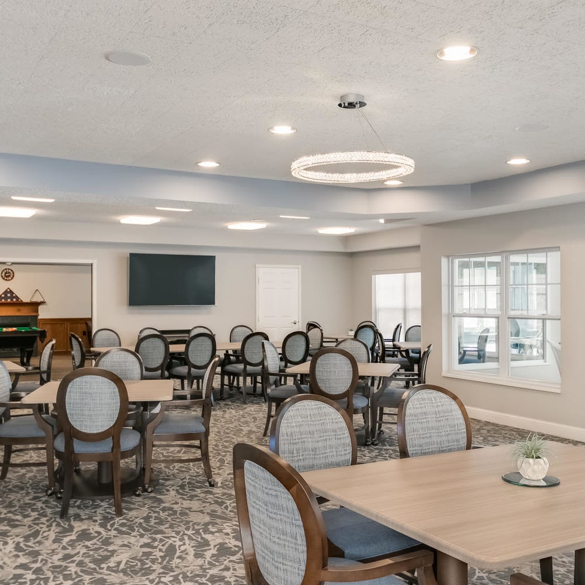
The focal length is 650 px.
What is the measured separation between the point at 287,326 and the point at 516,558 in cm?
1106

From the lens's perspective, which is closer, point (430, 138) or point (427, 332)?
point (430, 138)

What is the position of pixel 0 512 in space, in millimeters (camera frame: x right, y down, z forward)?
(-1925, 1450, 4285)

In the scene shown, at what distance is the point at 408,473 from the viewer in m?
2.68

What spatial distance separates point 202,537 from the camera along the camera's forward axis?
3.83 metres

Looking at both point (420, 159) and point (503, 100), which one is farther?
point (420, 159)

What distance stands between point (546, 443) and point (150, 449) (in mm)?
2740

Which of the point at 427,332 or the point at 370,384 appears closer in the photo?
the point at 370,384

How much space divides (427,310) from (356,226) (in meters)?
2.72

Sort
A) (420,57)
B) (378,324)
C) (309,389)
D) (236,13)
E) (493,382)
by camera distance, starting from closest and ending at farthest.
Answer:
(236,13)
(420,57)
(309,389)
(493,382)
(378,324)

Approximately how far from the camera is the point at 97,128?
471 cm

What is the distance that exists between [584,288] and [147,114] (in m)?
4.61

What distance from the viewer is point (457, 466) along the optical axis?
9.17 feet

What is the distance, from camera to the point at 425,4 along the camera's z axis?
2.69 meters

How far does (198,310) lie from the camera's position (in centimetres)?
1192

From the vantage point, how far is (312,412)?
116 inches

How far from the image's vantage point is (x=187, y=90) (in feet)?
12.5

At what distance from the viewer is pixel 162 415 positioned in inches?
183

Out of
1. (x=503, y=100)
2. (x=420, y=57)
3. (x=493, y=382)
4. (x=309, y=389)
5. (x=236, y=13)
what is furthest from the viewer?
(x=493, y=382)

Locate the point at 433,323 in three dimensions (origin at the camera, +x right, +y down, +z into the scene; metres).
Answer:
(1.81, 0.40, 8.37)

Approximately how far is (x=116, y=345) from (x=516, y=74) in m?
7.33

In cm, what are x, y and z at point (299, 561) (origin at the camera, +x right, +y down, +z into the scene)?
(2, 80, 192)

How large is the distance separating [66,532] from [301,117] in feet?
9.92
